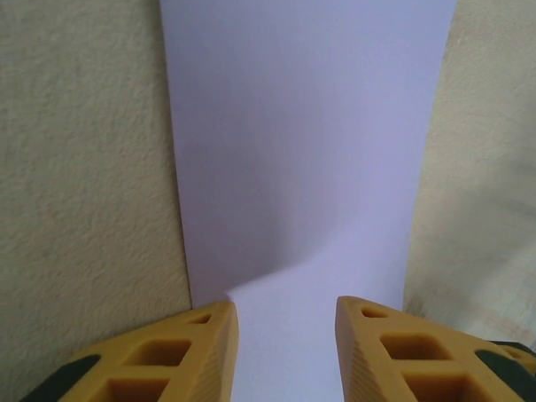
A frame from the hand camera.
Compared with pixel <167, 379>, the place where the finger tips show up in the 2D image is higher.
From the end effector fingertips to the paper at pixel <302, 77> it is 6.2cm.
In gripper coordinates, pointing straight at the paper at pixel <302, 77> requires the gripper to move up.
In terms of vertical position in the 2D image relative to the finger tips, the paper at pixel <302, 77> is further up.
